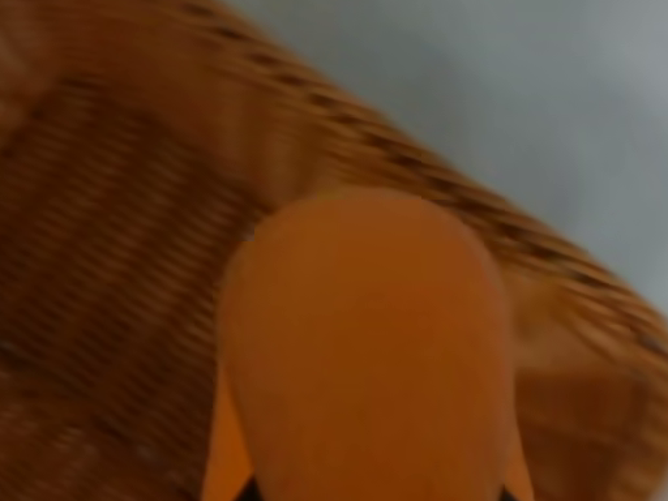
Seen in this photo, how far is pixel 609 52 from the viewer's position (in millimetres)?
329

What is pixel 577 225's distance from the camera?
330 mm

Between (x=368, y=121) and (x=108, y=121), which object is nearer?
(x=368, y=121)

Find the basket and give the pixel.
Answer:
[78,249]

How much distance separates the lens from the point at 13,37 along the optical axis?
34.8 centimetres

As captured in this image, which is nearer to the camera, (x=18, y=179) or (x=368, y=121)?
(x=368, y=121)

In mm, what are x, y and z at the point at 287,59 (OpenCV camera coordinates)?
(-17, -69, 286)

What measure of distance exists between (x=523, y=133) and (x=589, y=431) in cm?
12.3

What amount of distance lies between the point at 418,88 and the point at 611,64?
0.079m

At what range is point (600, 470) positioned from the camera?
0.994 ft

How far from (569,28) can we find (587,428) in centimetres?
16.5

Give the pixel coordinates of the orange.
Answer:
[371, 367]

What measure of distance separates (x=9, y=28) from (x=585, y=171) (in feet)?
0.827

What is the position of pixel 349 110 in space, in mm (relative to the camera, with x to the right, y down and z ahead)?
(5, -49, 278)

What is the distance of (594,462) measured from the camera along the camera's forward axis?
303 millimetres

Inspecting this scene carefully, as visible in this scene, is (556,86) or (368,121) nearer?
(368,121)

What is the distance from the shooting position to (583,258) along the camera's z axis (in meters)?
0.261

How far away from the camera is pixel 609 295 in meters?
0.263

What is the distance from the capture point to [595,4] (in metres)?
0.335
